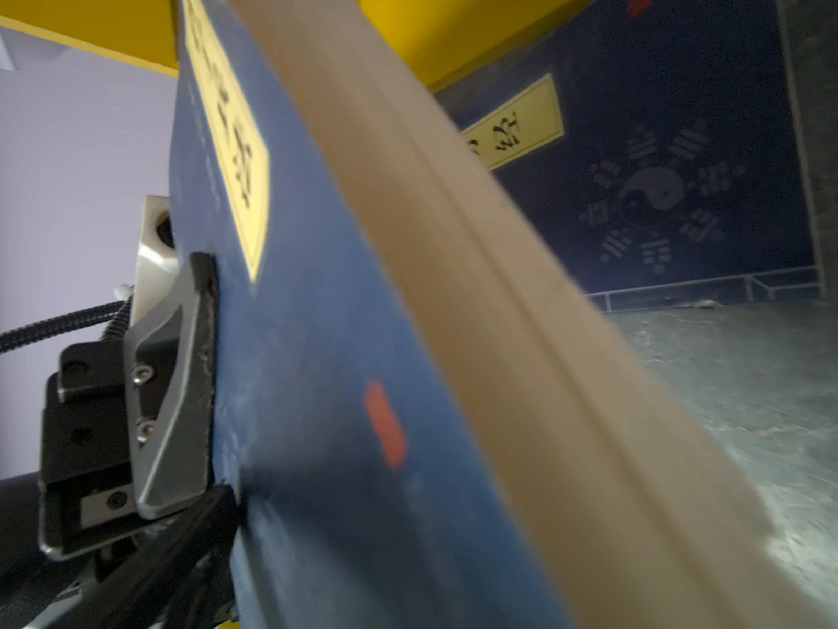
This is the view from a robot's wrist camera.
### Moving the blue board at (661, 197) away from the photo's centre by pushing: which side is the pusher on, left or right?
Left

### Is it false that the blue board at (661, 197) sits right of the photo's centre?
No

